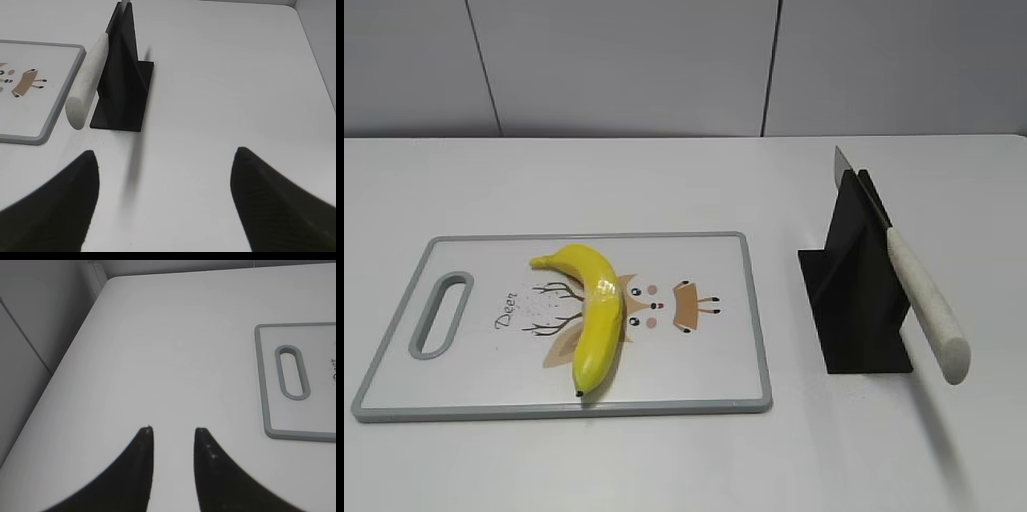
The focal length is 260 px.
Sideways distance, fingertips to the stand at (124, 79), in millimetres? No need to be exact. Approximately 57 millimeters left.
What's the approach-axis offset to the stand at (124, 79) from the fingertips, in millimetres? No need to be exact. 267 millimeters from the fingertips.
